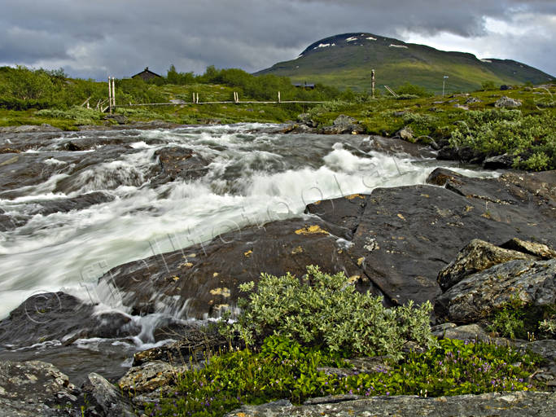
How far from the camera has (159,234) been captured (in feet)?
41.1

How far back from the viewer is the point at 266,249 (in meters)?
9.72

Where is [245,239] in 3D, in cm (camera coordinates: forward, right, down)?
(1051, -91, 86)

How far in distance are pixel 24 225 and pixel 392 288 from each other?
13256 mm

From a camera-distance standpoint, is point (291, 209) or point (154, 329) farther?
point (291, 209)

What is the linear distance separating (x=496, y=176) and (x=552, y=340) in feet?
41.4

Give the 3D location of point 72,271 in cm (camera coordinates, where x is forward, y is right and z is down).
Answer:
(1063, -573, 176)

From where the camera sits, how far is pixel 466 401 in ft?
11.1

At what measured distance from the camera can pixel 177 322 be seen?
25.7 feet

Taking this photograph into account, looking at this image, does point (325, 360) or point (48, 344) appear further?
point (48, 344)

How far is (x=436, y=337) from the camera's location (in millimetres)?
5155

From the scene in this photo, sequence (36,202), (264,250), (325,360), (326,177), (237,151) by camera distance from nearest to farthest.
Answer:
1. (325,360)
2. (264,250)
3. (36,202)
4. (326,177)
5. (237,151)

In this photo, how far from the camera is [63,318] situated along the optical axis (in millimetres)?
8367

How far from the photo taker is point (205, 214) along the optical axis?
560 inches

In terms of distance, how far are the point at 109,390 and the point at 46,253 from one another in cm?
918

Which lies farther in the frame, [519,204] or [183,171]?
[183,171]

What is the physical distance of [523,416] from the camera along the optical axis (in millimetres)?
3050

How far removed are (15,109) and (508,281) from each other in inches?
2702

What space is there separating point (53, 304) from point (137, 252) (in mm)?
2851

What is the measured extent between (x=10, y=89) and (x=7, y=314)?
7526 centimetres

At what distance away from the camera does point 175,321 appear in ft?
25.9

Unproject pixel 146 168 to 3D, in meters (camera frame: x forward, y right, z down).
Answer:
(19.17, -6.68, -2.05)

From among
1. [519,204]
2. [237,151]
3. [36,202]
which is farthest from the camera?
[237,151]
